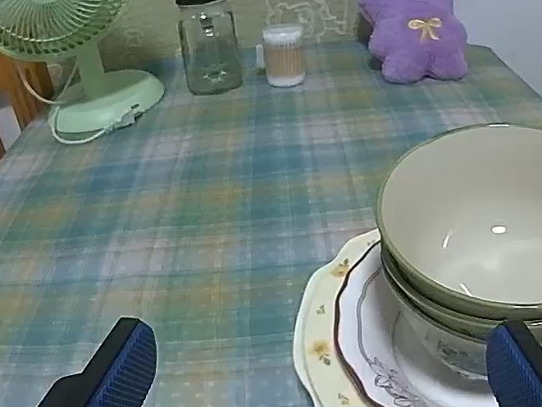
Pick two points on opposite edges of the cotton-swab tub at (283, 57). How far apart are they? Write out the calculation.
True size ≈ 8.4 cm
Edges: (281, 25), (284, 87)
Apparent size = √((284 − 281)² + (87 − 25)²) = 62 px
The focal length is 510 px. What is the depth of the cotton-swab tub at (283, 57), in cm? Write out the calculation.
Depth = focal length × true size / apparent size = 510 × 8.4 / 62 = 69.1 cm
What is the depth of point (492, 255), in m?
0.254
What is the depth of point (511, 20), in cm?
77.0
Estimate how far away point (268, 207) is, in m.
0.445
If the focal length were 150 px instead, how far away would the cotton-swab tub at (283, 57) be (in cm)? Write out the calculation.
Depth = focal length × true size / apparent size = 150 × 8.4 / 62 = 20.3 cm
